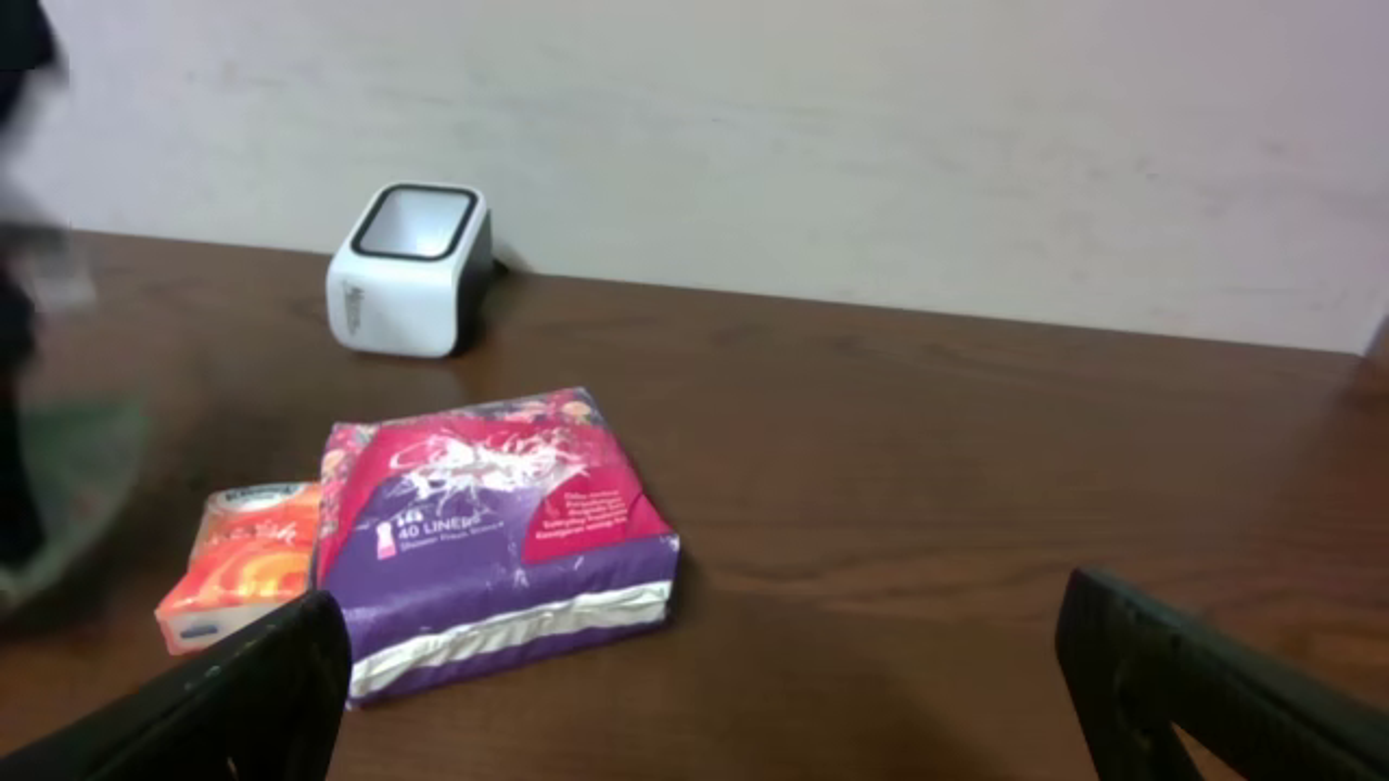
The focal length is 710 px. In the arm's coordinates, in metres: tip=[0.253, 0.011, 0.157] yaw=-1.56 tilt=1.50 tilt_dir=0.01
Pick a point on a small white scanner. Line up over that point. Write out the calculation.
Small white scanner: at (413, 261)
Where the gripper would land: below the image
Gap right in the image ~ -0.179 m
Gap up in the image ~ 0.377 m
Image right, in the arm's axes = (cos(yaw), sin(yaw)) = (cos(-1.56), sin(-1.56)) = (0.011, -1.000)
Image up, in the arm's axes = (-sin(yaw), cos(yaw)) = (1.000, 0.011)
Move = gap right * image right + gap up * image up = -0.179 * (0.011, -1.000) + 0.377 * (1.000, 0.011) = (0.375, 0.183) m
Goal = tip + move = (0.253, 0.011) + (0.375, 0.183) = (0.628, 0.194) m
Length of the move = sqrt(0.375**2 + 0.183**2) = 0.417 m
Lined up before moving (within 0.02 m)? 0.417 >= 0.02, so no
